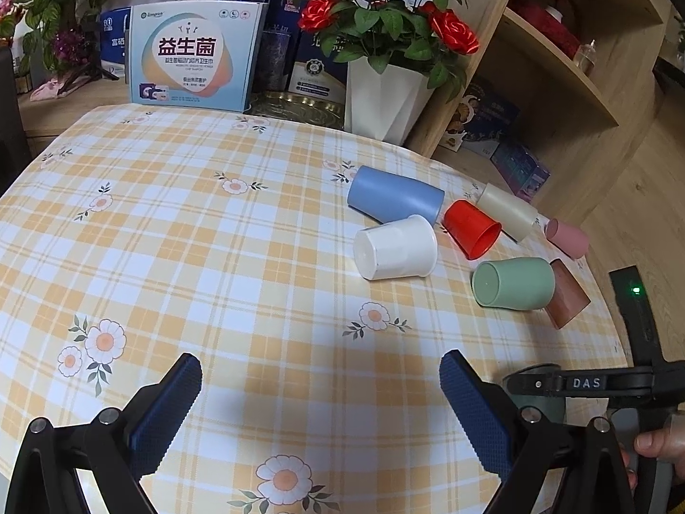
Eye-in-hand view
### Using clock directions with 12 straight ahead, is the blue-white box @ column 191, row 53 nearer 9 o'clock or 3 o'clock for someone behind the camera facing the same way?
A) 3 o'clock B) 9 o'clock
B

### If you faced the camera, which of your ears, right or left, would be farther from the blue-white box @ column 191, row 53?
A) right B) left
B

